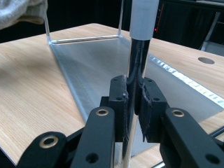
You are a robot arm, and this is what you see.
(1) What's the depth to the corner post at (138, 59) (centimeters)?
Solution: 8.5 centimeters.
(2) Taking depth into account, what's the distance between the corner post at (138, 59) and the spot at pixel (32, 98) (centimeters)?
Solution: 25.8 centimeters.
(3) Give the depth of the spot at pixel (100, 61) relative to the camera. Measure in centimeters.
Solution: 41.9 centimeters.
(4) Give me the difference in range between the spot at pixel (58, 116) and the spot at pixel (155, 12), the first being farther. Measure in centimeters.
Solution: 17.5 centimeters.
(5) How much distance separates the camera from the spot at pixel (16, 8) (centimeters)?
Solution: 28.0 centimeters.
